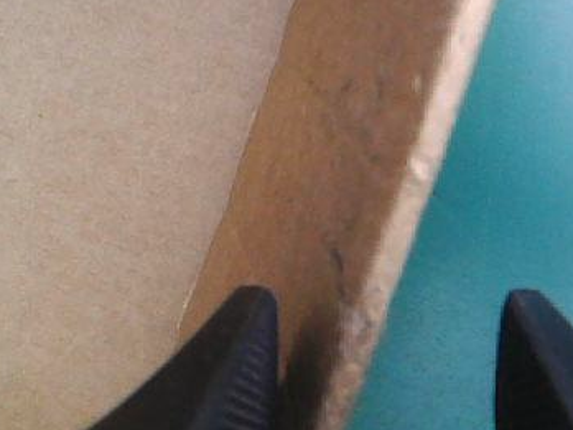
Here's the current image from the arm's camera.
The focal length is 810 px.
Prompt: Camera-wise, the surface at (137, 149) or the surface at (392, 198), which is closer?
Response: the surface at (392, 198)

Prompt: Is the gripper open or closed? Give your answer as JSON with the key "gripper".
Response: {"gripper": "open"}

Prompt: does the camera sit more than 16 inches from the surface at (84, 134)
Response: no

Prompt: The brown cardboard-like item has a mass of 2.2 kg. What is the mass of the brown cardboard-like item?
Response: The brown cardboard-like item has a mass of 2.2 kg.

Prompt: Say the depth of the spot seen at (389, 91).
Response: 4.3 inches

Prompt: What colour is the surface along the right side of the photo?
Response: The surface on the right is teal.

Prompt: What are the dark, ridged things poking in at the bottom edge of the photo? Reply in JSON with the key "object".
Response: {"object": "gripper fingers"}

